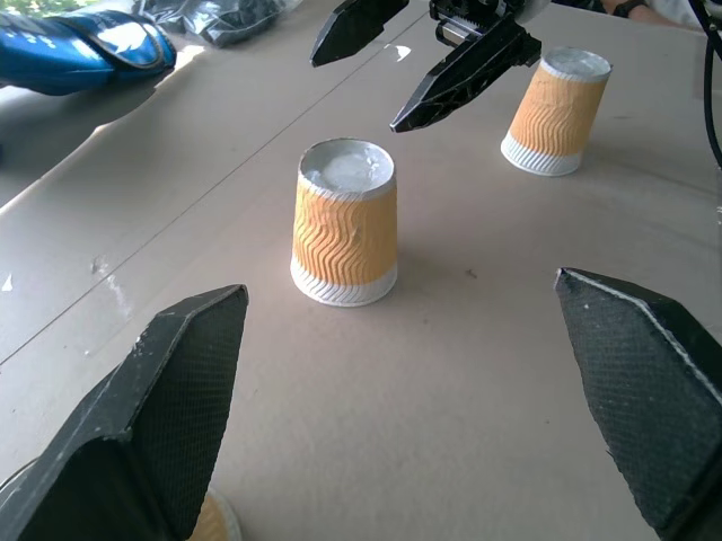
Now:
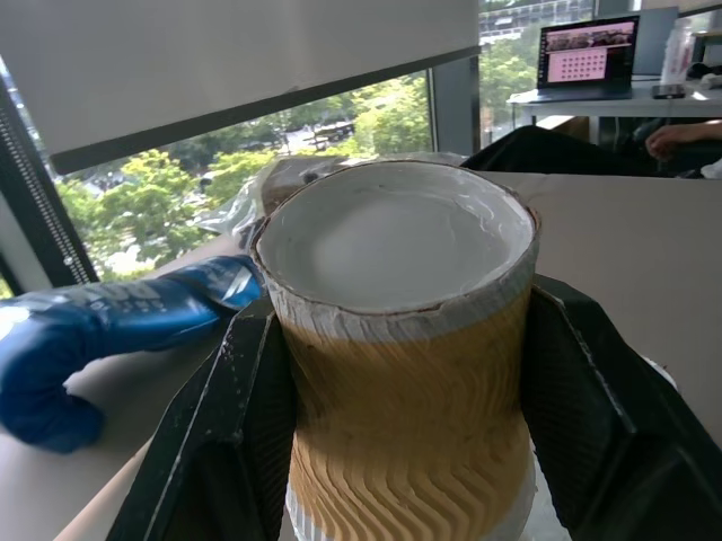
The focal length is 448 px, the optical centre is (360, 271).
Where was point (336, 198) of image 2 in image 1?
moved
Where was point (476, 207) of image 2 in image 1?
moved
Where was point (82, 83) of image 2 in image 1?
out of view
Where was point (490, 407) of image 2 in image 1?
on the gripper
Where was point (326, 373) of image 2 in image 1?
on the gripper
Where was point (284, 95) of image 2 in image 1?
out of view
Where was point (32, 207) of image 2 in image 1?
out of view
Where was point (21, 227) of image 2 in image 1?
out of view
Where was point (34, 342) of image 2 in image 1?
out of view
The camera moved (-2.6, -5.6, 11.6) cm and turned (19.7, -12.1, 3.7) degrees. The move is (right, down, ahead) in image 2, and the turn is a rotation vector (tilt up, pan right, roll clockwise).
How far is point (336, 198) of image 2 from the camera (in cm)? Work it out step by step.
In image 1: it moved, so can't triangulate
Estimated depth ≈ 9.7 cm
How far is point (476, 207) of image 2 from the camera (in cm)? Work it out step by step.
In image 1: it moved, so can't triangulate
Estimated depth ≈ 8.8 cm
